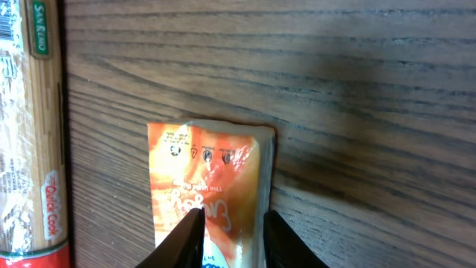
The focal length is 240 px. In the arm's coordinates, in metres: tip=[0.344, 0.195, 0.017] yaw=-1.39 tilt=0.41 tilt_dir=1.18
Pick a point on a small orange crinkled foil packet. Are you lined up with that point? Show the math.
Small orange crinkled foil packet: pixel (210, 155)
Where the gripper would land: (236, 219)
Error right in the image ≈ -0.012 m
Error up in the image ≈ 0.025 m
Image right, in the arm's axes = (cos(yaw), sin(yaw)) = (cos(-1.39), sin(-1.39)) = (0.180, -0.984)
Image up, in the arm's axes = (-sin(yaw), cos(yaw)) = (0.984, 0.180)
Move = error right · image right + error up · image up = -0.012 · (0.180, -0.984) + 0.025 · (0.984, 0.180) = (0.022, 0.016) m
Goal = tip + move = (0.344, 0.195) + (0.022, 0.016) = (0.366, 0.211) m
Distance to move = √(0.022² + 0.016²) = 0.027 m
Lined up (within 0.02 m)? 0.027 ≥ 0.02, so no
